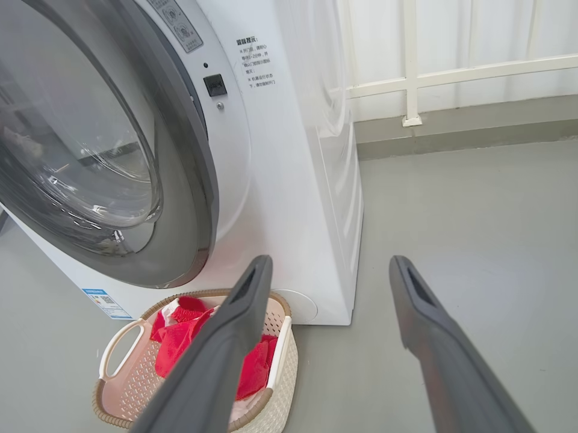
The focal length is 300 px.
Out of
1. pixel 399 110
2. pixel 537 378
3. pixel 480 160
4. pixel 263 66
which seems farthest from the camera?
pixel 399 110

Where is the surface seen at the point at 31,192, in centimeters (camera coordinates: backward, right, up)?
(-53.0, -42.8, 4.0)

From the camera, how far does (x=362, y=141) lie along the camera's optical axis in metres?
1.203

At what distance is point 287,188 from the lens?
0.414 metres

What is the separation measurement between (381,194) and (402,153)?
0.294 m

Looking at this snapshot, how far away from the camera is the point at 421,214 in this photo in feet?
2.822

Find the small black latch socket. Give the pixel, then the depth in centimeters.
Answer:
(215, 84), 37.6 centimeters

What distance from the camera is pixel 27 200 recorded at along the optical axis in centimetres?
53.2

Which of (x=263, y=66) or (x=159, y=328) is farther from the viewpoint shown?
(x=159, y=328)

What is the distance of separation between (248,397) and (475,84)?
4.753 ft

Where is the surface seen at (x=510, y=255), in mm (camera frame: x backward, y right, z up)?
(-645, 529, -91)

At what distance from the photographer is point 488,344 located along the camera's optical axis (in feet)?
1.607

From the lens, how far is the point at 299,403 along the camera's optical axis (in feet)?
1.648

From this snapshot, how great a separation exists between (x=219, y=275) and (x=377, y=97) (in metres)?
1.132

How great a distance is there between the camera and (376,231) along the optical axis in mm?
851

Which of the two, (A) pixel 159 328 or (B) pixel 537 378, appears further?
(A) pixel 159 328

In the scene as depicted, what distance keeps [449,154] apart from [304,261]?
92.8 cm

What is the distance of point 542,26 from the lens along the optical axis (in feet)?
3.220
